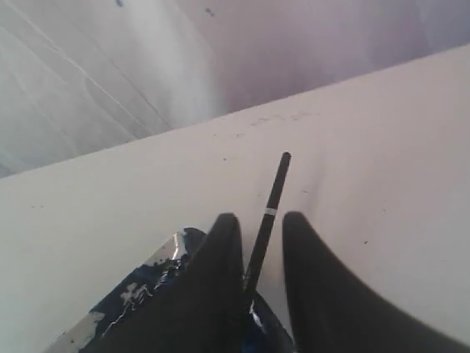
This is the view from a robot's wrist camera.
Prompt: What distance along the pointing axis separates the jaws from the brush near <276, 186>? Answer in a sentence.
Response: It's 22.1 centimetres.

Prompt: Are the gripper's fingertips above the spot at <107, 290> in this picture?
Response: Yes.

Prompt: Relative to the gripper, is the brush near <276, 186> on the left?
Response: no

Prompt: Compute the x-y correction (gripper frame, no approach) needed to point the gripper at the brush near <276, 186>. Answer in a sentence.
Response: Go 2.2 centimetres to the right and 9.5 centimetres down.

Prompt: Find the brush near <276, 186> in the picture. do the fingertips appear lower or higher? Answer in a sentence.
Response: The fingertips are lower in the picture.

